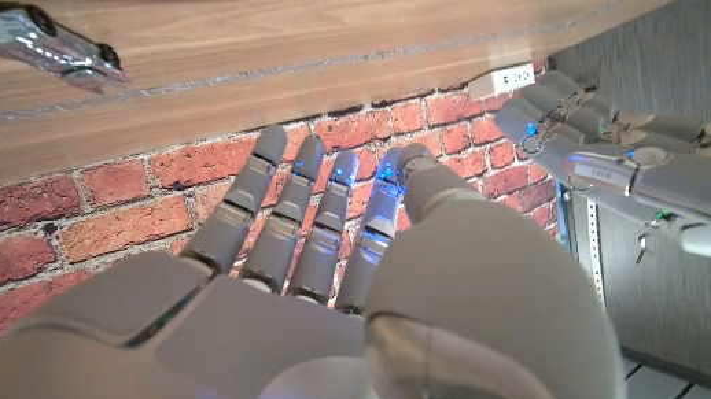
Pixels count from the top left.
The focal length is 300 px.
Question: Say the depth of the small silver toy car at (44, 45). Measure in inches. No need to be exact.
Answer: 6 in

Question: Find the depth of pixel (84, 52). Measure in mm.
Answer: 165 mm

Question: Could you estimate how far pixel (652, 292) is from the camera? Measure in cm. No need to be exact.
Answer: 172 cm

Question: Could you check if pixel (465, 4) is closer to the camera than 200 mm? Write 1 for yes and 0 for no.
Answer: 0

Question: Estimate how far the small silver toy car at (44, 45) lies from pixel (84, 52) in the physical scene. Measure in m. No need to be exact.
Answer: 0.02 m

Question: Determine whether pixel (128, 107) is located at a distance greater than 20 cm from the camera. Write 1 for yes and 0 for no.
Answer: 1

